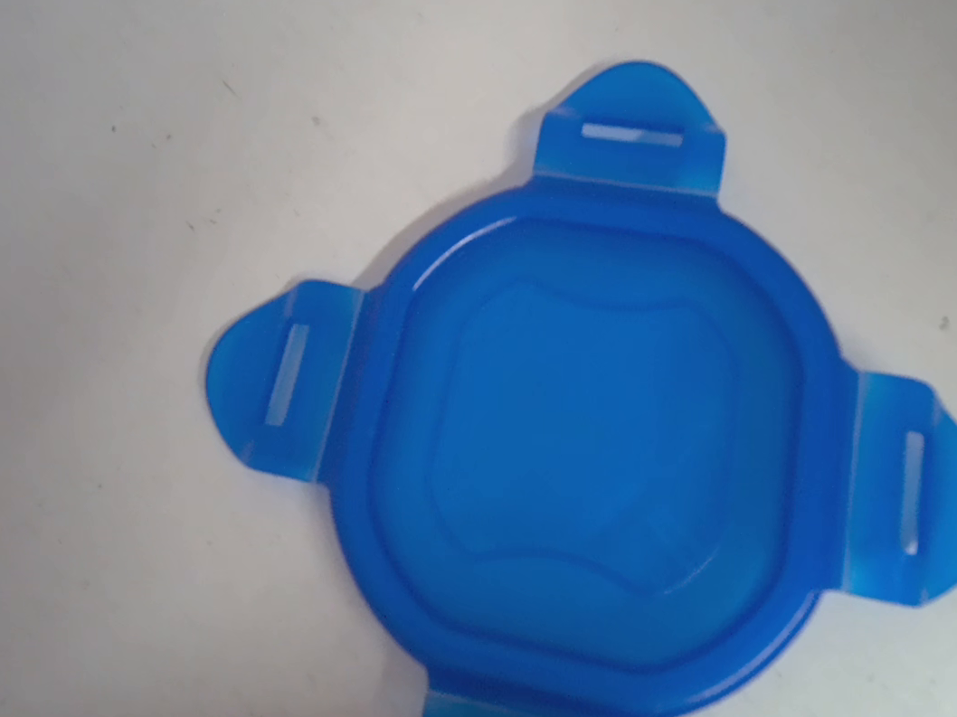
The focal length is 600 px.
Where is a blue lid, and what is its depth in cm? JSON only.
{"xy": [586, 425], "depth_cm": 10.3}
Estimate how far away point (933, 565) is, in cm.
9.2
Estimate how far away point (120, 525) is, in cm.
11.0
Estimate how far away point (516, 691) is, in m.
0.09
